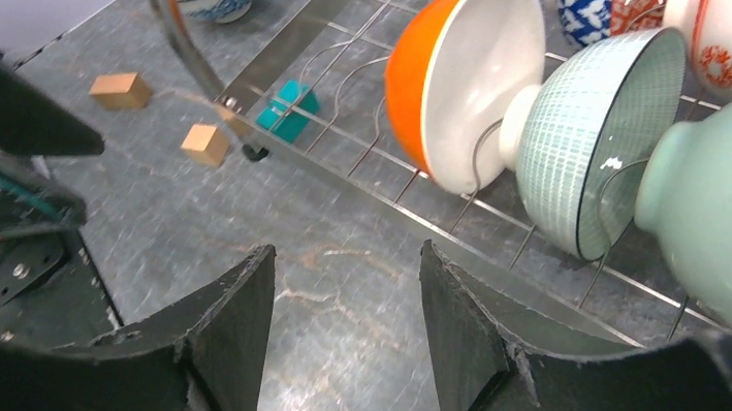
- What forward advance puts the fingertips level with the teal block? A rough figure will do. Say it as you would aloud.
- eight inches
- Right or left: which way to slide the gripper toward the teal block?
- left
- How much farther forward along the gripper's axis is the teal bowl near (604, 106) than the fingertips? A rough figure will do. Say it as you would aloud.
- two inches
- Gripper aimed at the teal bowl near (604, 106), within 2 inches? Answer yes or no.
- no
